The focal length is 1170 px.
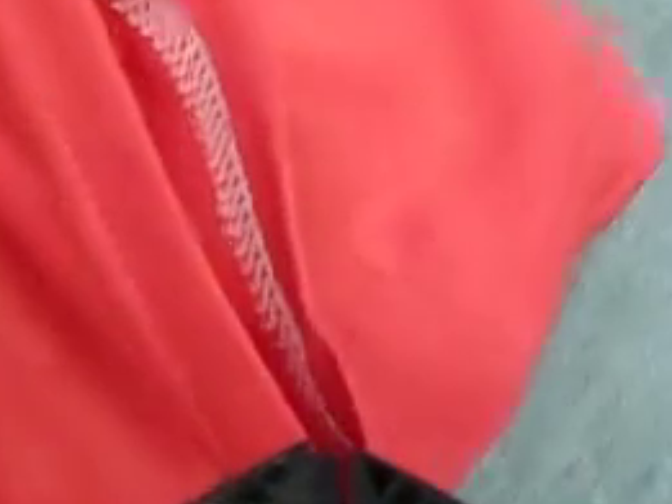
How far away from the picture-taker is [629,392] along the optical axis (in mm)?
316

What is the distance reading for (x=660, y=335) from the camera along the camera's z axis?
32.2 centimetres

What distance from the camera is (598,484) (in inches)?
12.18

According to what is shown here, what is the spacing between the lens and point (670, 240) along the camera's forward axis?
32.5 centimetres

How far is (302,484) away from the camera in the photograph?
0.410ft

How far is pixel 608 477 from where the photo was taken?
0.31 meters

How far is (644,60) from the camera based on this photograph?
323 mm
